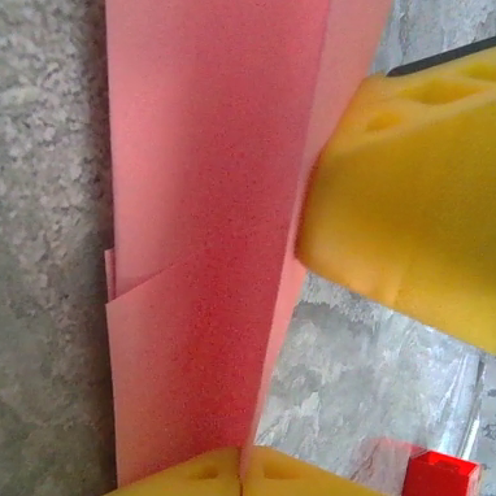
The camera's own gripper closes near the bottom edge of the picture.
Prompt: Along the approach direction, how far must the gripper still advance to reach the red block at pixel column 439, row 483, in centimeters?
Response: Around 13.5 cm forward.

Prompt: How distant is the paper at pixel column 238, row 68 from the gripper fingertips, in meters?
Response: Around 0.069 m, I'd say.

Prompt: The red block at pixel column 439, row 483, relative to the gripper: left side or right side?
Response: Hmm, right.

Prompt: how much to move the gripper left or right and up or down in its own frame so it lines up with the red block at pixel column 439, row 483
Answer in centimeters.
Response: Go 11.1 cm right and 14.6 cm down.

